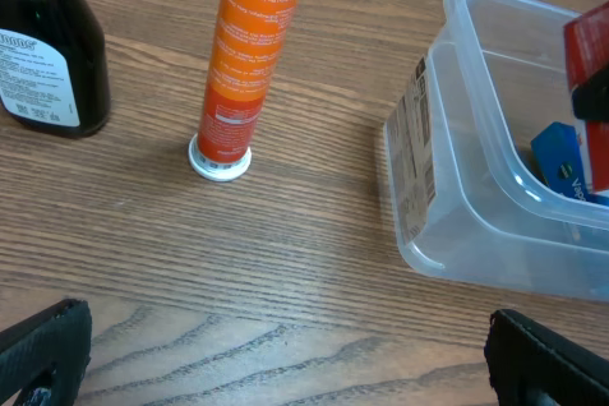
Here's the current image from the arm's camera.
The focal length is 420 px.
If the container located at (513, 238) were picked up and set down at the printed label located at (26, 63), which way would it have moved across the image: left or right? Left
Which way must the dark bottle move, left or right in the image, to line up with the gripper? Right
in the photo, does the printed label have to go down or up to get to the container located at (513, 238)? Down
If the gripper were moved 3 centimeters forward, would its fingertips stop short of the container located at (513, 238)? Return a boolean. True
